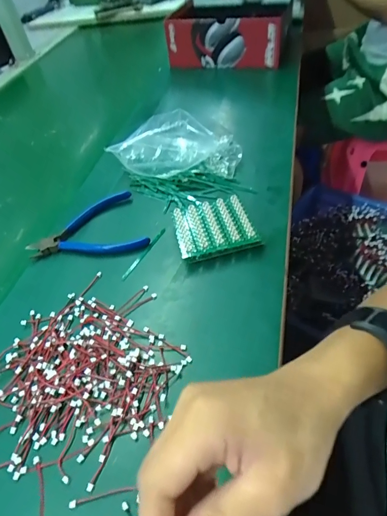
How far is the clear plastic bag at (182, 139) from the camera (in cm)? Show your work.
Opposite edges: (105, 149), (241, 150)
True span ≈ 19.2 cm
Span in pixels = √((241 − 105)² + (150 − 149)²) = 136 px
Focal length ≈ 360 px
Depth = focal length × true span ÷ span in pixels = 360 × 19.2 ÷ 136 = 50.8 cm
